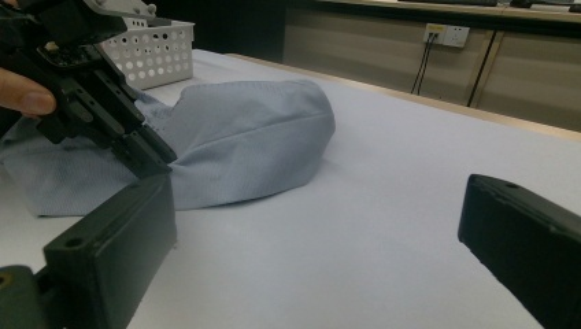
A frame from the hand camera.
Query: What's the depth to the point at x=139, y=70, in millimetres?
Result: Roughly 416 millimetres
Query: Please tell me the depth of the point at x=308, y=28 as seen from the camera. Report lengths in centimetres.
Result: Roughly 165 centimetres
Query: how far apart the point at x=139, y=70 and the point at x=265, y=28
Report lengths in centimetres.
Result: Roughly 101 centimetres
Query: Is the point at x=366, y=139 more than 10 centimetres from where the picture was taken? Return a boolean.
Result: True
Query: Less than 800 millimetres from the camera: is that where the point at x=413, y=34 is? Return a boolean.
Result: False
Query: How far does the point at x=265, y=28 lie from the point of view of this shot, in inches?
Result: Roughly 51 inches
